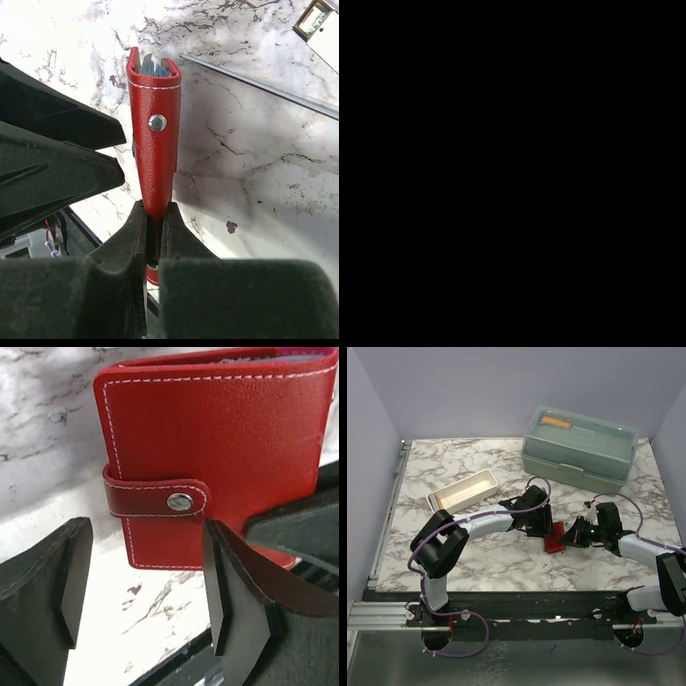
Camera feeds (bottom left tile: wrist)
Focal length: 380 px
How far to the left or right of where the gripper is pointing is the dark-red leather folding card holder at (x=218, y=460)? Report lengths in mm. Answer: 26 millimetres to the right
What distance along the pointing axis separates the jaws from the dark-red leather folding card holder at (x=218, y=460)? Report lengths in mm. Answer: 11 millimetres
